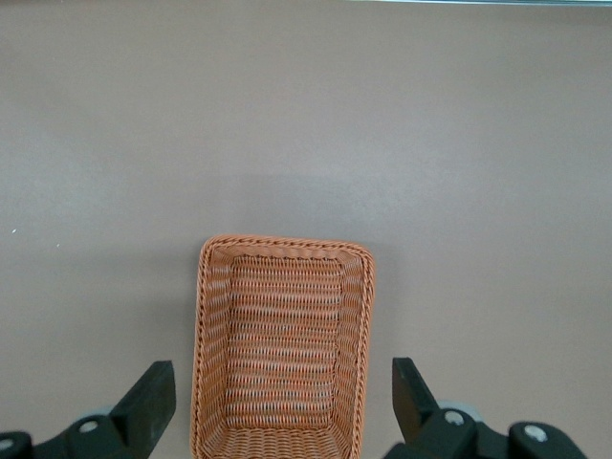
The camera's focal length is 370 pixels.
Query: Estimate the true distance between the basket near (286, 242) and the surface at (465, 273). (in inches)
Result: approximately 11.3 inches
Query: how far away is the surface at (181, 142) from the surface at (27, 251)
(in inches)
Result: approximately 11.5 inches
Query: Between the surface at (471, 220) and the surface at (172, 185), how far is it in inches?
Result: approximately 18.3 inches
Query: What is the depth value of the basket near (286, 242) in inches?
Result: approximately 20.6 inches
Query: how far away is the surface at (172, 185) from the camera in this shot
(in inches)
Result: approximately 22.3 inches
Query: At what distance from the camera does the surface at (181, 142) appear in inches?
Result: approximately 22.2 inches
Query: How much distance separates the camera from the surface at (27, 251) in inches?
Result: approximately 22.3 inches
